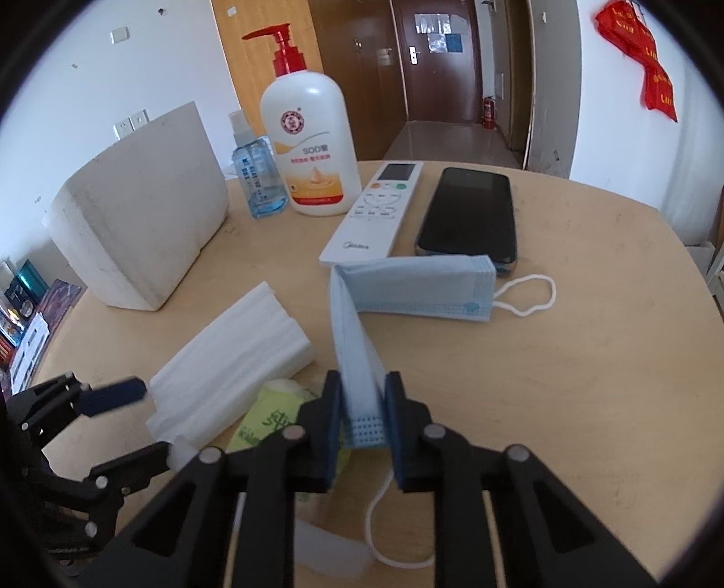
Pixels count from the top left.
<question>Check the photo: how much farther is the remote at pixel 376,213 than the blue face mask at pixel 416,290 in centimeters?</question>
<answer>6.5 centimetres</answer>
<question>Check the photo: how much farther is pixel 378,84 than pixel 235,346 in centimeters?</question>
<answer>170.9 centimetres</answer>
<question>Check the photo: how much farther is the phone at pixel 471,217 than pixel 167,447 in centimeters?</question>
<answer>10.8 centimetres</answer>
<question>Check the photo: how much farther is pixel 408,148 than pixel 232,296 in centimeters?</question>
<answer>215.6 centimetres</answer>
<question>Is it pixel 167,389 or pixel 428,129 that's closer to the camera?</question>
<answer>Pixel 167,389</answer>
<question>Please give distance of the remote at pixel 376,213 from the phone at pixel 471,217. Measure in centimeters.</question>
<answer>7.9 centimetres</answer>
